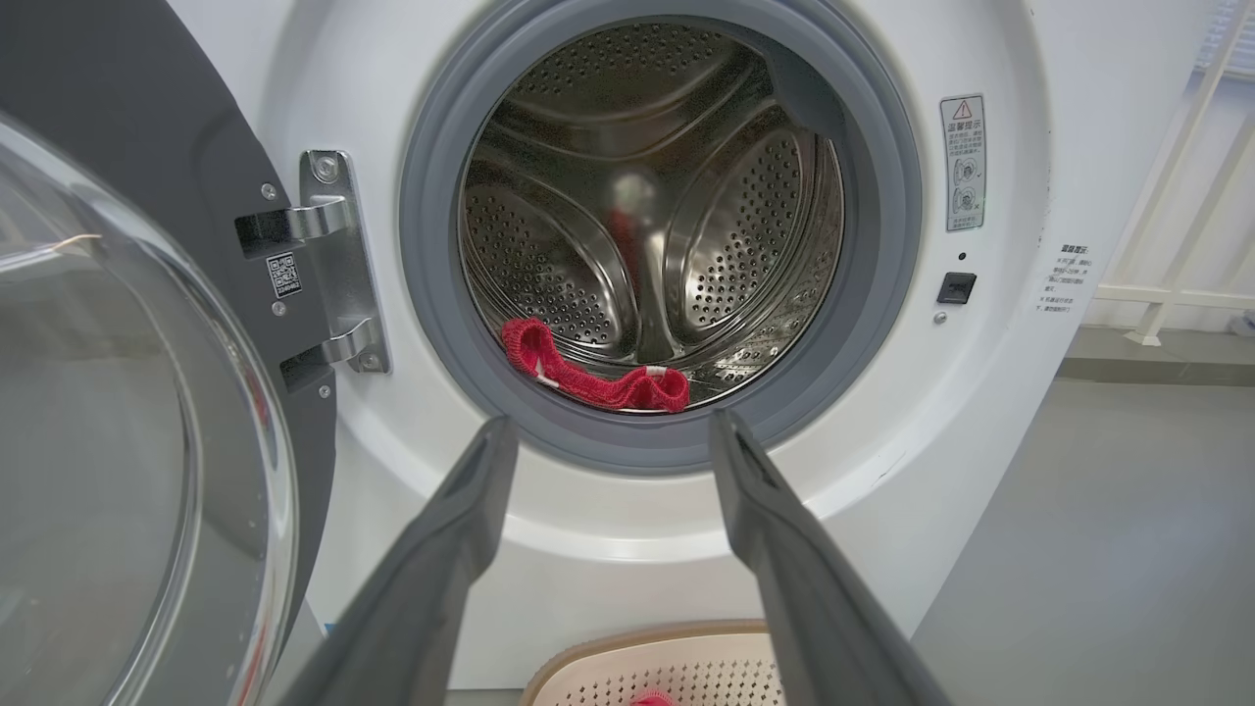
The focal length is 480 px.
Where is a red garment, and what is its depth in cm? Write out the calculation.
Pixel: (651, 388)
Edges: (502, 338), (686, 406)
Size in the image = sqrt((686 - 502)^2 + (406 - 338)^2) = 196 px
True size ≈ 15.9 cm
Distance = focal length * true size / size in the image = 480 * 15.9 / 196 = 38.9 cm
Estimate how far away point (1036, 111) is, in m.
0.25
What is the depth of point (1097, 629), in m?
0.55
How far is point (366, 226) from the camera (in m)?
0.27
